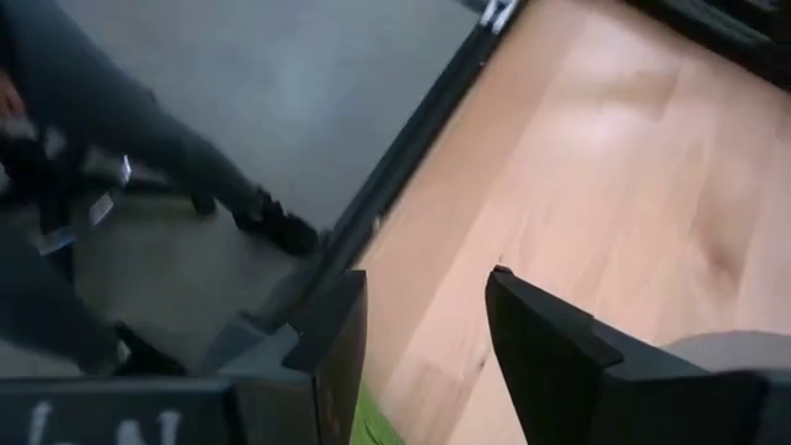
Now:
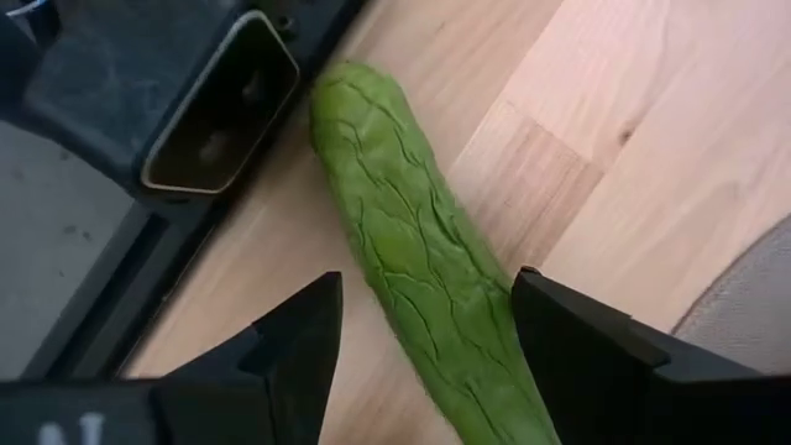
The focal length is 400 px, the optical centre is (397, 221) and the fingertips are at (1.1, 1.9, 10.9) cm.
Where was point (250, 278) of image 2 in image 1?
out of view
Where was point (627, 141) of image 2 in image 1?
[483, 368]
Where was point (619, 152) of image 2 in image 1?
[479, 375]
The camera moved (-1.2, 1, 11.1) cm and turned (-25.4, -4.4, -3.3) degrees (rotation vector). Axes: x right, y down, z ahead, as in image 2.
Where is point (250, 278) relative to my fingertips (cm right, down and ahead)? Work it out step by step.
Match in image 1: out of view, so can't triangulate
Depth ~ 13.1 cm
Right of the camera = (x - centre x) * depth / focal length = (250 - 397) * 13.1 / 400 = -4.8 cm
Down from the camera = (y - centre y) * depth / focal length = (278 - 221) * 13.1 / 400 = 1.9 cm
Offset = (right, down, depth) - fingertips = (-4.8, 1.9, 13.1) - (1.1, 1.9, 10.9) = (-5.9, 0.0, 2.2) cm
Would closing now pinch that exact spot? no
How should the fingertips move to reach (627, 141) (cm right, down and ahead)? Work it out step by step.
Match in image 1: (483, 368)
Lens distortion: small
Without the rotation = (483, 368) rotated by (25.4, 4.4, 3.3) degrees = (507, 191)
Shift in x = 507 - 627 = -120 px
Pixels from centre = 507 - 397 = 110 px
Depth = (focal length * move right - pixels from centre * move ahead) / shift = (400 * (-1.2) - 110 * 11.1) / (-120) = (-480 - 1221) / (-120) = -1701 / (-120) = 14.2 cm
Right of the camera = (x - centre x) * depth / focal length = (627 - 397) * 14.2 / 400 = 8.2 cm
Down from the camera = (y - centre y) * depth / focal length = (141 - 221) * 14.2 / 400 = -2.8 cm
Offset = (right, down, depth) - fingertips = (8.2, -2.8, 14.2) - (1.1, 1.9, 10.9) = (7.1, -4.7, 3.3) cm
Would closing now pinch that exact spot? no
